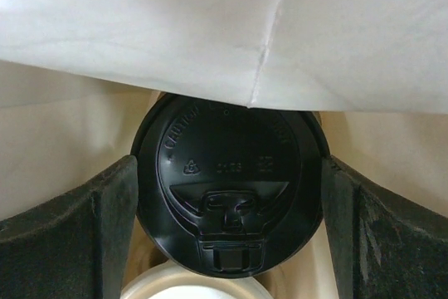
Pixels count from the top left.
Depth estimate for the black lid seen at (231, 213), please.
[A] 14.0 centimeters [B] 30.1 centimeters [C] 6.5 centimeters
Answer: [A]
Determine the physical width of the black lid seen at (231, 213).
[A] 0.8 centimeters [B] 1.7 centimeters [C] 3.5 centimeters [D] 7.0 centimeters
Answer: [D]
